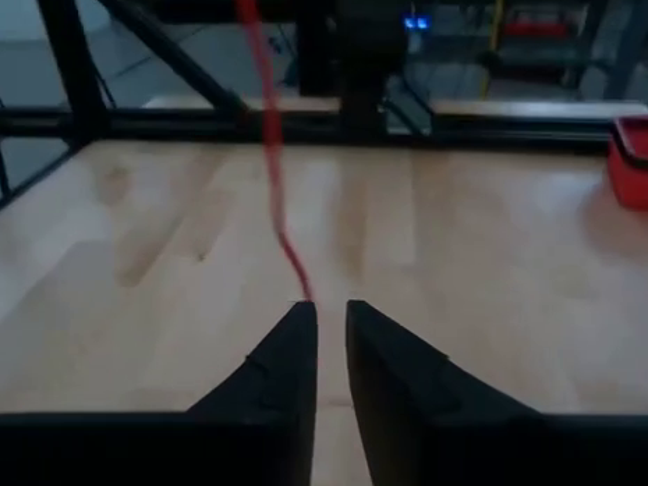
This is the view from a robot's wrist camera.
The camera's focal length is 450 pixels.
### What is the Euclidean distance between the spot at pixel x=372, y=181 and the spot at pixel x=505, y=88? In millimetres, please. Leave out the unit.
2675

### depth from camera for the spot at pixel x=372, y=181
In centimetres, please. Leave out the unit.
47.8

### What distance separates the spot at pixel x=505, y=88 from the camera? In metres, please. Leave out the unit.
2.790

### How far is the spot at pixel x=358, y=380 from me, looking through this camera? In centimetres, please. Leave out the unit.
9.1

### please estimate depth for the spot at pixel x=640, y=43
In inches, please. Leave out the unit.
84.1

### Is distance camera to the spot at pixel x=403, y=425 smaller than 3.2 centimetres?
No.

